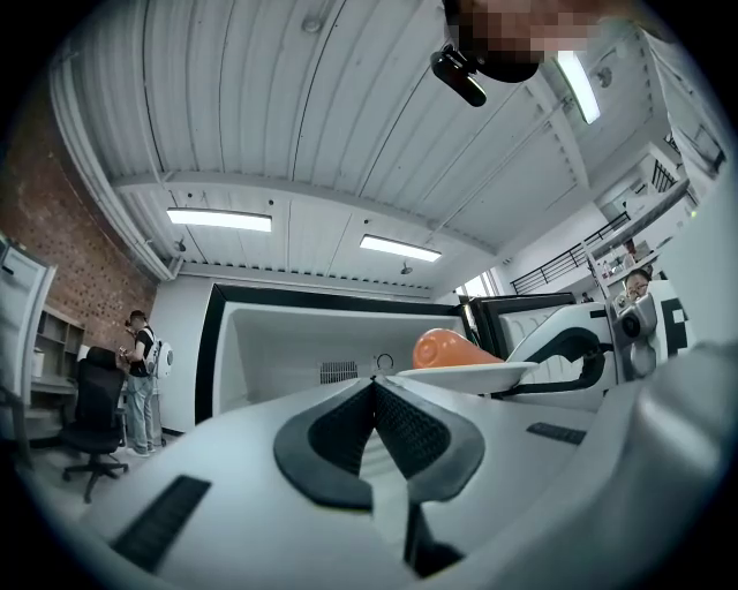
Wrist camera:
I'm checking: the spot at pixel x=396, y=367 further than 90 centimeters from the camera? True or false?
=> False.
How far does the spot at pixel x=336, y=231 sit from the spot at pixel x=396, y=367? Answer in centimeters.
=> About 216.4 centimeters.
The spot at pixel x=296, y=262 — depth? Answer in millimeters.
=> About 2807 millimeters.
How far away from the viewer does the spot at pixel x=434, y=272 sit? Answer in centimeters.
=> About 365.5 centimeters.
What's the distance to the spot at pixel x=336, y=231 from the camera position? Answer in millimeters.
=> About 2248 millimeters.
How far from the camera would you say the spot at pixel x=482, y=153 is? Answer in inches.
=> About 52.2 inches.
